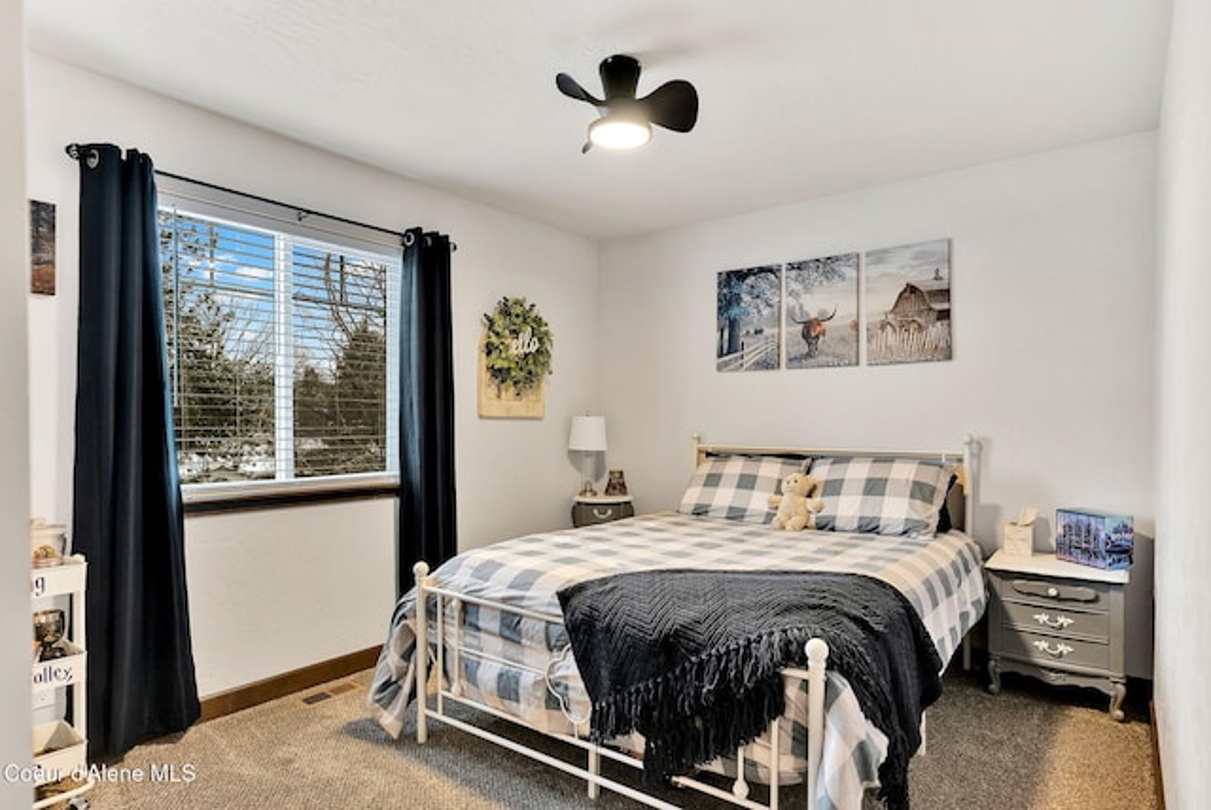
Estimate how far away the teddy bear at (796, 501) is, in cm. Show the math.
Opposite edges: (796, 472), (796, 531)
Physical span ≈ 28.7 cm
Span in the image = 531 − 472 = 59 px
Focal length ≈ 720 px
Depth = focal length × physical span / span in the image = 720 × 28.7 / 59 = 350.2 cm
